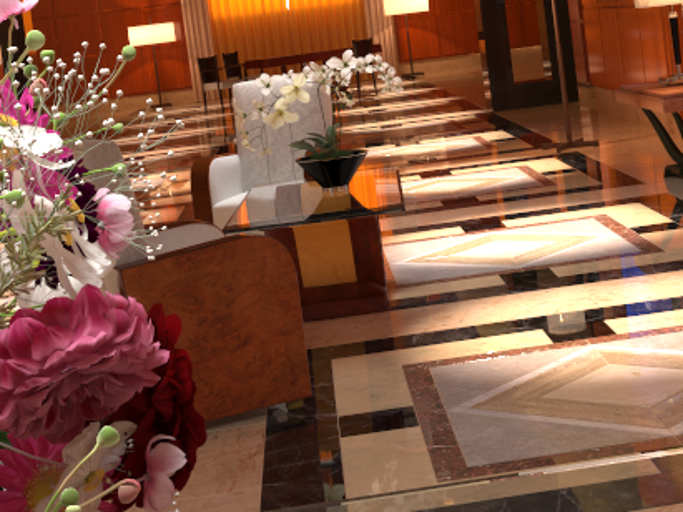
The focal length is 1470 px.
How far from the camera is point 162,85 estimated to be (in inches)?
1085

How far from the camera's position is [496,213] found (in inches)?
342

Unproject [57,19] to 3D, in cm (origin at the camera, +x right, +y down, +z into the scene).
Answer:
(-524, -438, 2730)

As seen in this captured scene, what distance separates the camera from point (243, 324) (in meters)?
4.81

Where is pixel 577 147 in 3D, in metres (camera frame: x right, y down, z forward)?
(1.87, -0.86, 11.58)

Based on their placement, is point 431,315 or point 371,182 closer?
point 431,315

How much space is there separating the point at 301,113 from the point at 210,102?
18.8 m

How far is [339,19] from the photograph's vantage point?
27348mm

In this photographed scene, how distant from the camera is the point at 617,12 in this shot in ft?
42.5

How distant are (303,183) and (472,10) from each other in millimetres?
21033

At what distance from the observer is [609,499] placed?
1.53 meters

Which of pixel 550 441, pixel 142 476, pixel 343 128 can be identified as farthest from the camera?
pixel 343 128

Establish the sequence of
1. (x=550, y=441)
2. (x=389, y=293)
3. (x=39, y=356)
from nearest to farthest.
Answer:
1. (x=39, y=356)
2. (x=550, y=441)
3. (x=389, y=293)

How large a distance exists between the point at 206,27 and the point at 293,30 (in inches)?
62.8

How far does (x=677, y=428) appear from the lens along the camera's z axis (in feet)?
13.7

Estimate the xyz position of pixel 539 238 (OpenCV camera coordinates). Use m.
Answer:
(1.02, -0.09, 7.62)

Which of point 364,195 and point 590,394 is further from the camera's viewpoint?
point 364,195

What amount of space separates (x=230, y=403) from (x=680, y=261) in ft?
8.39

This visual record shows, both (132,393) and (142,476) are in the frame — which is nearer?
(132,393)

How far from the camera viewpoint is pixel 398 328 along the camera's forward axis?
5.97 m

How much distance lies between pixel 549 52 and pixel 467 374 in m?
11.5

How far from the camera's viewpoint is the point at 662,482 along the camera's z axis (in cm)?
155

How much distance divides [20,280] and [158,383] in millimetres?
111
